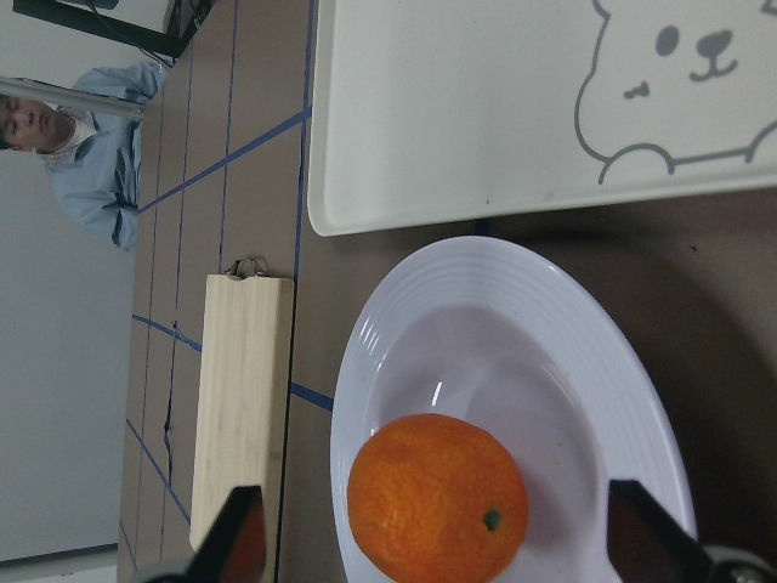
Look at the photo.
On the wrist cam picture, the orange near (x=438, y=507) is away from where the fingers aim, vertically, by 0.025 meters down.
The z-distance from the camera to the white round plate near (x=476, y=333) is 0.256 meters.
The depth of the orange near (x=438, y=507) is 0.207 meters.
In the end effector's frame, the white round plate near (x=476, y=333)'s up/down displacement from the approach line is 0.030 meters up.
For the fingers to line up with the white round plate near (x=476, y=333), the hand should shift 0.027 meters to the right.
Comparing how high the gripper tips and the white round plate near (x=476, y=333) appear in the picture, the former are lower.
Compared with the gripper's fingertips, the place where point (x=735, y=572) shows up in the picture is lower.
